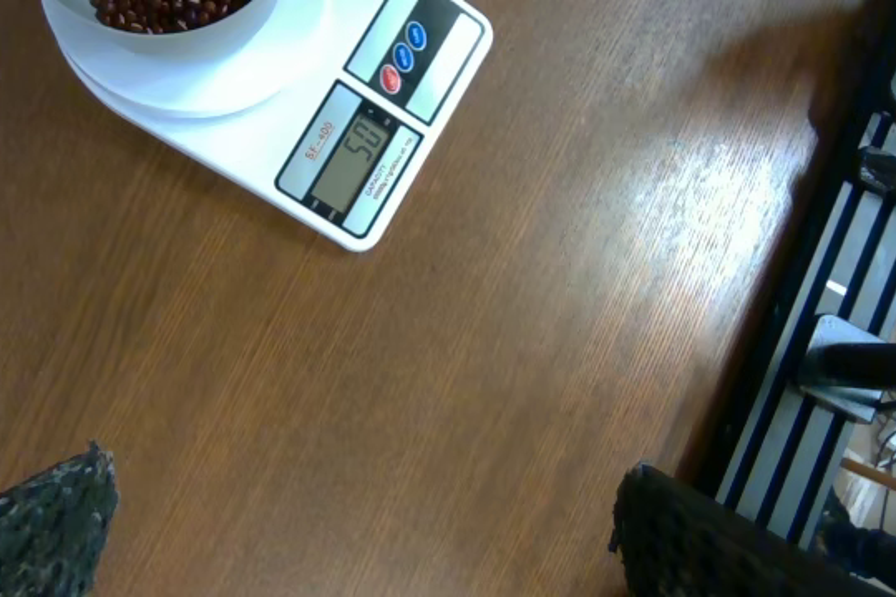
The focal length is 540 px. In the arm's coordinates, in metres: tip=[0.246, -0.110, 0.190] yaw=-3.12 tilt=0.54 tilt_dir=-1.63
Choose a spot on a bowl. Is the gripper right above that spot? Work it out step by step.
Bowl: at (219, 38)
Spot straight below the gripper: (353, 391)
Offset right in the picture ≈ -0.061 m
Offset up in the picture ≈ 0.158 m
Picture right, in the arm's axes = (cos(yaw), sin(yaw)) = (cos(-3.12), sin(-3.12)) = (-1.000, -0.022)
Picture up, in the arm's axes = (-sin(yaw), cos(yaw)) = (0.022, -1.000)
Move = offset right × picture right + offset up × picture up = -0.061 × (-1.000, -0.022) + 0.158 × (0.022, -1.000) = (0.064, -0.157) m
Goal = tip + move = (0.246, -0.110) + (0.064, -0.157) = (0.310, -0.267) m
Distance to move = √(0.064² + (-0.157)²) = 0.170 m
Lined up (within 0.02 m)? 0.170 ≥ 0.02, so no
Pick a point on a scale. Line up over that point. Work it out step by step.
Scale: at (309, 110)
Spot straight below the gripper: (353, 391)
Offset right in the picture ≈ -0.025 m
Offset up in the picture ≈ 0.148 m
Picture right, in the arm's axes = (cos(yaw), sin(yaw)) = (cos(-3.12), sin(-3.12)) = (-1.000, -0.022)
Picture up, in the arm's axes = (-sin(yaw), cos(yaw)) = (0.022, -1.000)
Move = offset right × picture right + offset up × picture up = -0.025 × (-1.000, -0.022) + 0.148 × (0.022, -1.000) = (0.028, -0.147) m
Goal = tip + move = (0.246, -0.110) + (0.028, -0.147) = (0.274, -0.257) m
Distance to move = √(0.028² + (-0.147)²) = 0.150 m
Lined up to begin with (within 0.02 m)? 0.150 ≥ 0.02, so no
